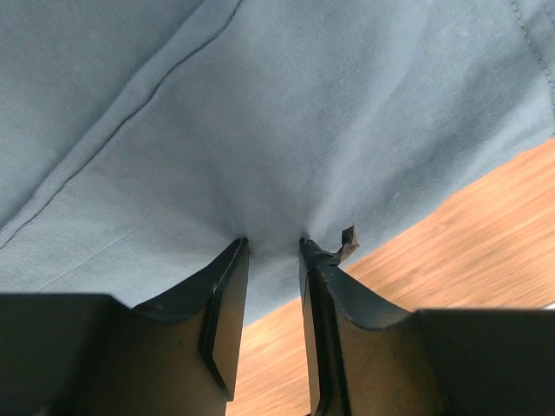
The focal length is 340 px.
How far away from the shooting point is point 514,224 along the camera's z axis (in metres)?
0.171

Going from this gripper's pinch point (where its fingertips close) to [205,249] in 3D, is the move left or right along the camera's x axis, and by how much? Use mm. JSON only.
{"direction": "left", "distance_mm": 30}

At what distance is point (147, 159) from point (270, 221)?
0.056m

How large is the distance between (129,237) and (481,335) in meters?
0.137

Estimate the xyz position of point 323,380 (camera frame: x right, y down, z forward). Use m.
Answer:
(0.011, 0.042, 0.081)

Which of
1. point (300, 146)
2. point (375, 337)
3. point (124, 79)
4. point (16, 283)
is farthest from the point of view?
point (16, 283)

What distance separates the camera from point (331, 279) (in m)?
0.099

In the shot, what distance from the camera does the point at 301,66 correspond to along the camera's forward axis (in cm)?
10.7

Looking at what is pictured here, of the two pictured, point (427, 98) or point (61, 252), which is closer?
point (427, 98)

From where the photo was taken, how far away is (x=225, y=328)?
3.46 inches

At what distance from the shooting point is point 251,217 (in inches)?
5.71

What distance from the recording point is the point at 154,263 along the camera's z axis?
6.07 inches

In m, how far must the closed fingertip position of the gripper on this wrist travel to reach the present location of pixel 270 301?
0.049

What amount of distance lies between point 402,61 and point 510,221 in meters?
0.110

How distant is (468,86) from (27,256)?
18.7 centimetres

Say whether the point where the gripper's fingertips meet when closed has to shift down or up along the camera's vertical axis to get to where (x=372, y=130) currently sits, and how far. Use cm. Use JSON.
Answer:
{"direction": "up", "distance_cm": 4.7}

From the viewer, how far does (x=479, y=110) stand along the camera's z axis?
0.125 metres

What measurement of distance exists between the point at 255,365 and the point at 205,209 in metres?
0.142

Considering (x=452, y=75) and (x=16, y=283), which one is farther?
(x=16, y=283)

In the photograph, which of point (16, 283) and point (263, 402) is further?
point (263, 402)

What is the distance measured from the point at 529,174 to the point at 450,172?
0.041 metres

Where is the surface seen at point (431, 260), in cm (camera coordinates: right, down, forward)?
(8.2, 2.8, 18.1)

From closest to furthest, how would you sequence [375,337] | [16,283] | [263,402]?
[375,337]
[16,283]
[263,402]

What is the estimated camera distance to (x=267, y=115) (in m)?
0.116

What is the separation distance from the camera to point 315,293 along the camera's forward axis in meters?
0.104

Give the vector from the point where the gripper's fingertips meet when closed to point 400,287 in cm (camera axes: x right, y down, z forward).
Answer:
(7.2, 2.8, 4.4)

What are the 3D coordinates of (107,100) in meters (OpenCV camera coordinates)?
(-0.054, -0.034, 0.107)
